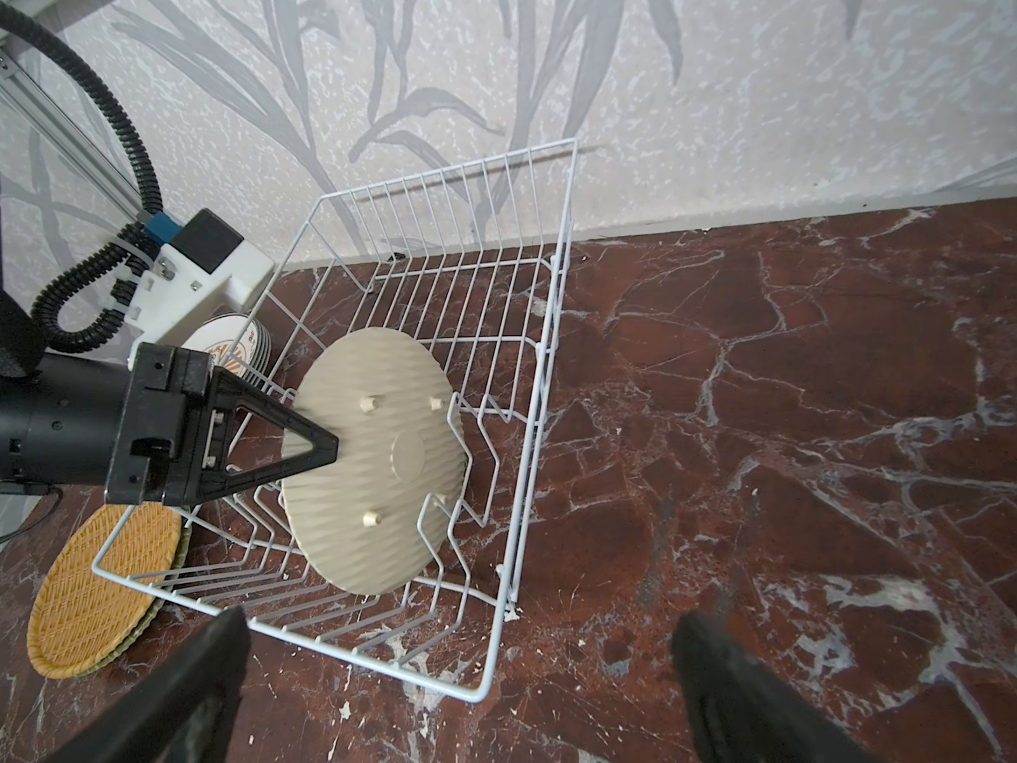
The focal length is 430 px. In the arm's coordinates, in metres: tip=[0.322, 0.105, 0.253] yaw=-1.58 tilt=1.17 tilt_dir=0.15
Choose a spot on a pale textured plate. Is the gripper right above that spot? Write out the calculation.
Pale textured plate: pixel (400, 462)
Where the gripper would land: (590, 714)
Gap right in the picture ≈ -0.097 m
Gap up in the picture ≈ 0.133 m
Picture right, in the arm's axes = (cos(yaw), sin(yaw)) = (cos(-1.58), sin(-1.58)) = (-0.009, -1.000)
Picture up, in the arm's axes = (-sin(yaw), cos(yaw)) = (1.000, -0.009)
Move = gap right × picture right + gap up × picture up = -0.097 × (-0.009, -1.000) + 0.133 × (1.000, -0.009) = (0.134, 0.096) m
Target = tip + move = (0.322, 0.105) + (0.134, 0.096) = (0.456, 0.201) m
Length of the move = √(0.134² + 0.096²) = 0.165 m
Lined up (within 0.02 m)? 0.165 ≥ 0.02, so no
